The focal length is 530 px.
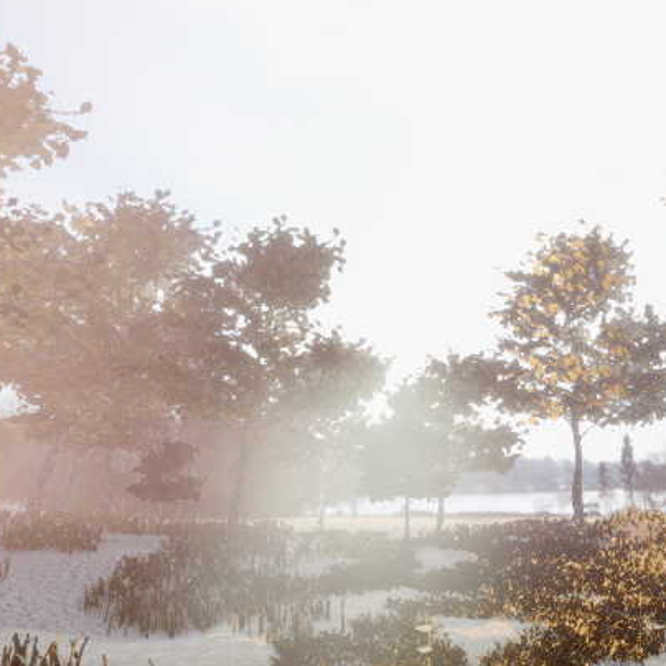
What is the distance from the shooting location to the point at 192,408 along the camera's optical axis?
1917 inches

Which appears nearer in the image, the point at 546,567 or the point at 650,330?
the point at 546,567

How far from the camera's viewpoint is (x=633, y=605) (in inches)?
722

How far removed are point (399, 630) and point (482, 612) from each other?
4.16m

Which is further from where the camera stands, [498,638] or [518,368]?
[518,368]

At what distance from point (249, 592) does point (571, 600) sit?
12826 millimetres

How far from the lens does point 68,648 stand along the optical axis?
1702 cm

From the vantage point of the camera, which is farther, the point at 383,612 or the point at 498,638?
the point at 383,612

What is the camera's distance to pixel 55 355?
202ft

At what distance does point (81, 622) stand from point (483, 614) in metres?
15.1

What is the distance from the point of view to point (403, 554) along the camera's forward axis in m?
31.1

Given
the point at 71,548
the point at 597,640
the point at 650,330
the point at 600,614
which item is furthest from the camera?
the point at 650,330

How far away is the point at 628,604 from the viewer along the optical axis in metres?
17.9

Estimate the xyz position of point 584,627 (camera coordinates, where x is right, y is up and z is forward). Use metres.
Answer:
(7.90, -9.25, 15.04)

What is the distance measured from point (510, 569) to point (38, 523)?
129ft

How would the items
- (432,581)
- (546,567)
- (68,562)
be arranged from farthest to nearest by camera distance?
(68,562) > (546,567) > (432,581)

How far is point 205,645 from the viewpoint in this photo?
1592 cm

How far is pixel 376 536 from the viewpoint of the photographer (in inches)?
1587

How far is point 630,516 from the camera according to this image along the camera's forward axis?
35.9 meters

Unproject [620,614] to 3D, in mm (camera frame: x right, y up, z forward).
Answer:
(10801, -10565, 17852)

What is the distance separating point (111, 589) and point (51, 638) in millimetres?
5041

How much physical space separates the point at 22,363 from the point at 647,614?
2313 inches

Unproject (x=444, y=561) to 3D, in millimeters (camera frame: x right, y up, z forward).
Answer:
(6839, -13864, 30320)
